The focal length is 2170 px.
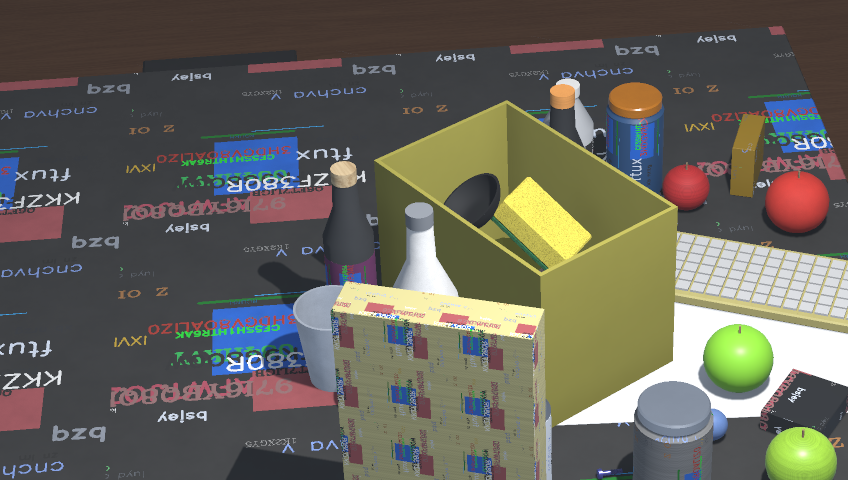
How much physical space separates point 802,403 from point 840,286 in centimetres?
24.3

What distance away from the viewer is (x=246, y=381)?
2553mm

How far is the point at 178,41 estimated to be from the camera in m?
4.435

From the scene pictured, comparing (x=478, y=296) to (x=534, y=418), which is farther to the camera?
(x=478, y=296)

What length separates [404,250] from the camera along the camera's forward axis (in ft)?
8.369

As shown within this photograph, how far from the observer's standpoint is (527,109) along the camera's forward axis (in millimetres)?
3017

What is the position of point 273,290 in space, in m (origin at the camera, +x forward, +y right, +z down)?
(2.697, -0.187, 0.063)

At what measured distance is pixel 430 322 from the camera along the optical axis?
2162mm

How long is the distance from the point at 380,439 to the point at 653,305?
15.56 inches

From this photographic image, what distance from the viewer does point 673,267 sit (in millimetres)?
2469

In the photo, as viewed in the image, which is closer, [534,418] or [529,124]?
[534,418]

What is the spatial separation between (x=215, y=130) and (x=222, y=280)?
1.157 ft

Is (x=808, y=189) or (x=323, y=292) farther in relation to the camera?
(x=808, y=189)

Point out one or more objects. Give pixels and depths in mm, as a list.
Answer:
- box (747, 155): 2784 mm

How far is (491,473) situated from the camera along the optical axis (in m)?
2.252

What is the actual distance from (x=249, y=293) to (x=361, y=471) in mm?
456

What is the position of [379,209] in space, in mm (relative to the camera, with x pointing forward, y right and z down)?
(2561, -52, -36)

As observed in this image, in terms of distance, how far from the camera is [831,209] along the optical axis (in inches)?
109.87
